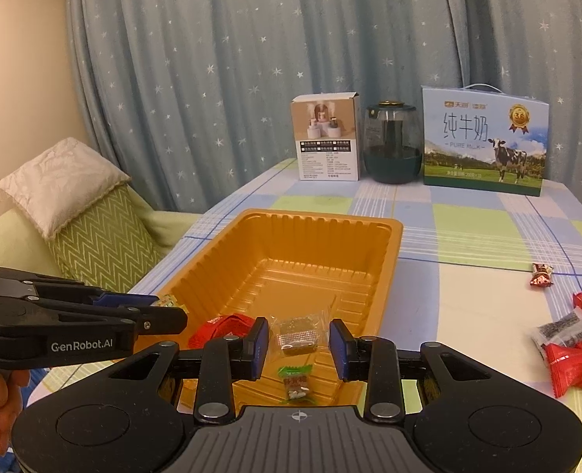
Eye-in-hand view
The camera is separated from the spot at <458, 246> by 14.4 inches.
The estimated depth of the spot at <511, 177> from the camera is 18.3 inches.
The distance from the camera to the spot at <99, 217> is 35.7 inches.
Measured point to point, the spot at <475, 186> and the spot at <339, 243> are 14.5 inches apart.
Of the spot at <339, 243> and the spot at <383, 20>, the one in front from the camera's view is the spot at <339, 243>.
